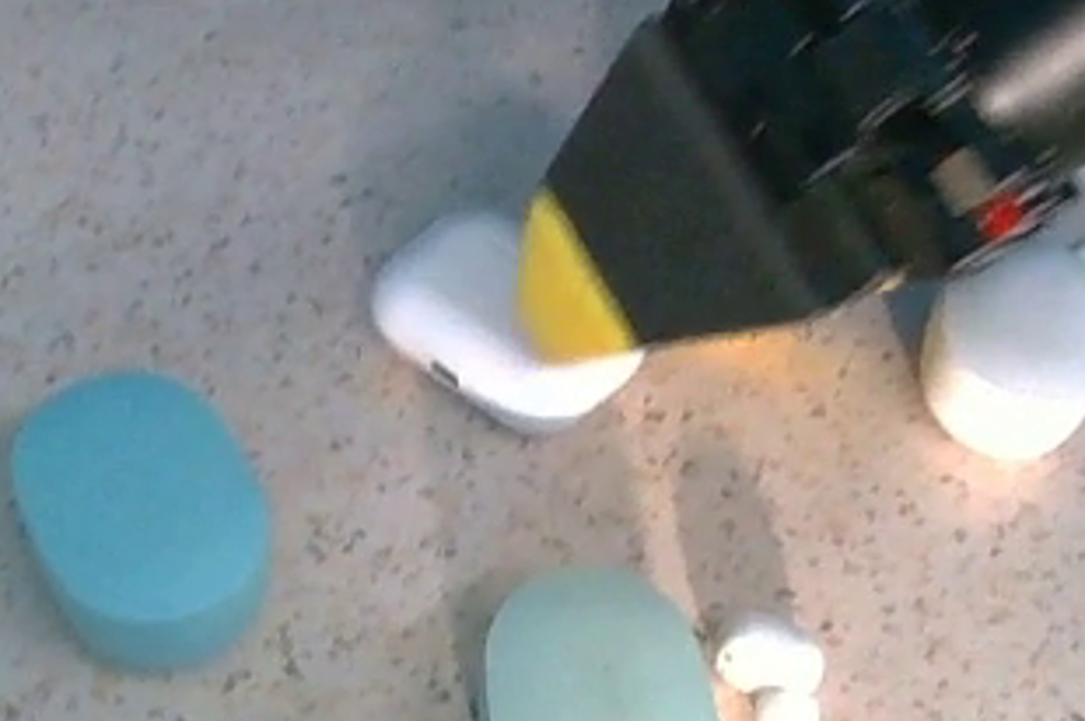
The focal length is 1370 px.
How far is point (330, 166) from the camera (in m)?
0.357
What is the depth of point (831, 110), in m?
0.230
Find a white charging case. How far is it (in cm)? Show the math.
Position in the image: (446, 299)
Edge pixels: (412, 243), (583, 419)
Size in the image = √((583 − 412)² + (419 − 243)²) = 245 px
Physical size ≈ 5.7 cm
Distance from the camera = focal length × physical size / size in the image = 1370 × 5.7 / 245 = 31.9 cm
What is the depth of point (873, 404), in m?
0.326
